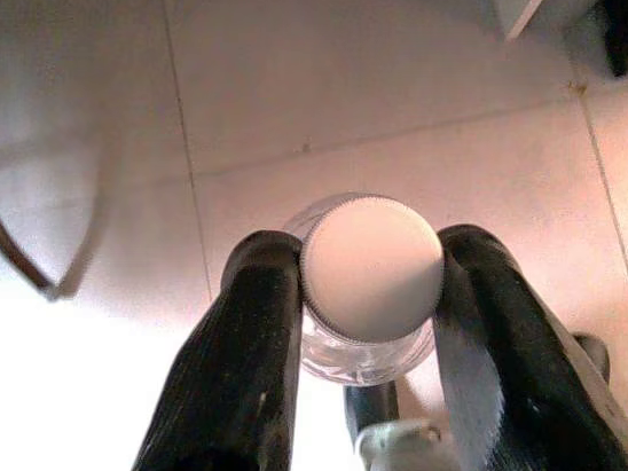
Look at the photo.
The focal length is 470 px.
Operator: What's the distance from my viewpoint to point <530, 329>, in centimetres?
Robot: 6 centimetres.
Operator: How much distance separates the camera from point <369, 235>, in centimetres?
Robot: 9 centimetres.
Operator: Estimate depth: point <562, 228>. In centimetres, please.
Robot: 65 centimetres.
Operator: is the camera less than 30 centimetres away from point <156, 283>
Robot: No.
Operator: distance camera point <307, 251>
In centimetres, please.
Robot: 9 centimetres.
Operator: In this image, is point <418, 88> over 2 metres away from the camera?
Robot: No.
